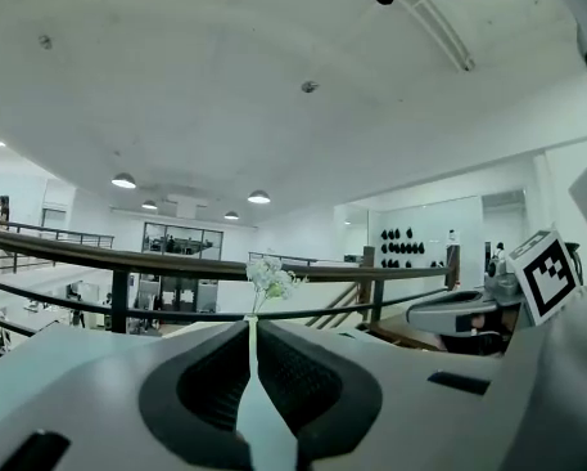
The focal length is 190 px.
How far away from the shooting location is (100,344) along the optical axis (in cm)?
34.6

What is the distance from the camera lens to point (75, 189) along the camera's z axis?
111.60 inches

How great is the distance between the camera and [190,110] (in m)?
2.634

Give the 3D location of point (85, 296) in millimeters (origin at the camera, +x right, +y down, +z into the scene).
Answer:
(-6031, 1985, 3602)

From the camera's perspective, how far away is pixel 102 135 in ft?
7.549

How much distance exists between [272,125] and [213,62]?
1.524 metres

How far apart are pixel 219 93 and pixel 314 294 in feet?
11.186

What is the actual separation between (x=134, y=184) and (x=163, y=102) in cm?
172.0

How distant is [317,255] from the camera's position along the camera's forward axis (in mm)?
4552

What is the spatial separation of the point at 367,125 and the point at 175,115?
3444 millimetres

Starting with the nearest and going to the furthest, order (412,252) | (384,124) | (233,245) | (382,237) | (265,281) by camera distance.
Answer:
(265,281) < (384,124) < (412,252) < (382,237) < (233,245)

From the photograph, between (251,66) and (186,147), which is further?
(186,147)

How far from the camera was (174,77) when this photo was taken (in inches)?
77.08

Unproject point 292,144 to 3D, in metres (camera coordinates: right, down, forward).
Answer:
(0.023, -1.875, 3.822)

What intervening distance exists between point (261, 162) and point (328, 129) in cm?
171.9

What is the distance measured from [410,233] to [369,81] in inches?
131.25

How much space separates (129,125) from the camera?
7.934 feet

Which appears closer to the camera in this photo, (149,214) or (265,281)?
(265,281)

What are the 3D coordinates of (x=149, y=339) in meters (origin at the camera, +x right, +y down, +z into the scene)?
(-0.442, 0.346, 0.473)

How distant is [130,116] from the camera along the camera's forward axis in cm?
225.1

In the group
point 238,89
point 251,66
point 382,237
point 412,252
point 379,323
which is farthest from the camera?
point 382,237

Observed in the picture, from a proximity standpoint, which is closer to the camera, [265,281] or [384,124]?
[265,281]

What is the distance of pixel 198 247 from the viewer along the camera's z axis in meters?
6.161
